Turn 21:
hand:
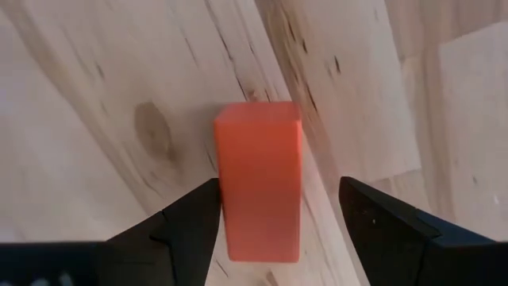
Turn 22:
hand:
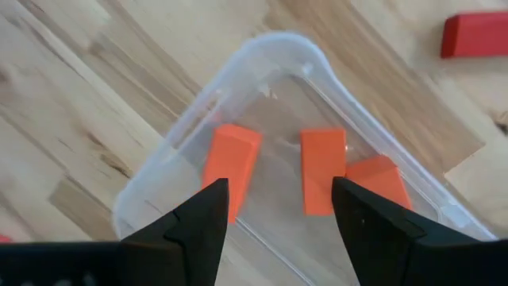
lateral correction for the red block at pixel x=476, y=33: right
